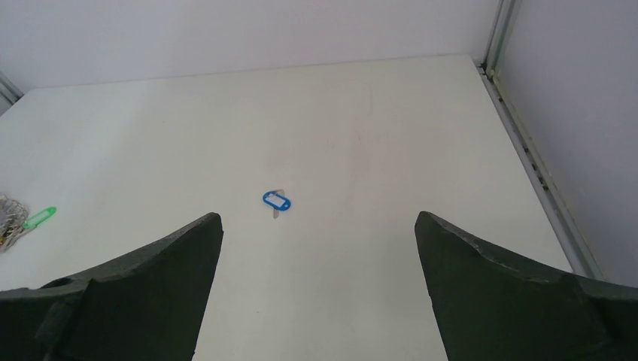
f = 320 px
How far ahead along the tool axis is the key seen at (277,201) from the TCP (inches)?
Approximately 8.1 inches.
Tell me if the key seen at (277,201) is further right than the fingers. (Y/N)
N
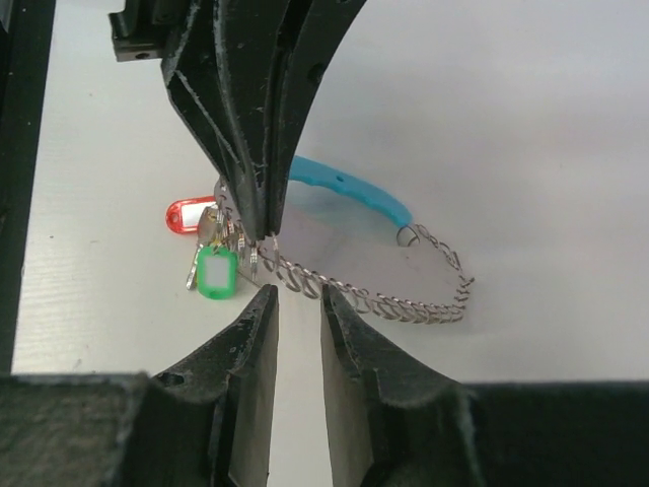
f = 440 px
How far ahead along the tool axis is the green tag seen at (216,273) from the TCP (inches)?
Approximately 2.7 inches.
Tell me if the red tag seen at (188,215) is further right than the fingers. (Y/N)
N
